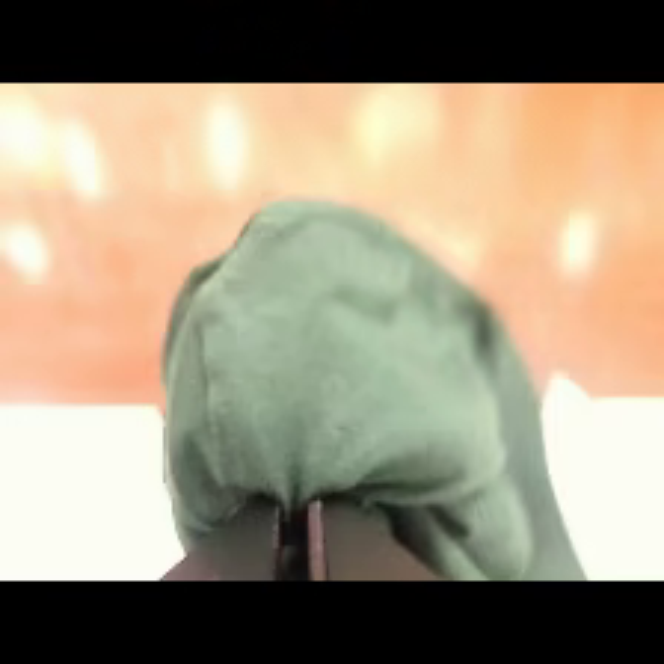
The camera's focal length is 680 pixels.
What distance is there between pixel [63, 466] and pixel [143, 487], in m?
0.065 meters
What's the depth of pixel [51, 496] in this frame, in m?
0.512 meters
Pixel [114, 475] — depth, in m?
0.519 meters
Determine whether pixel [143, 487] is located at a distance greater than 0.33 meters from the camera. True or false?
true
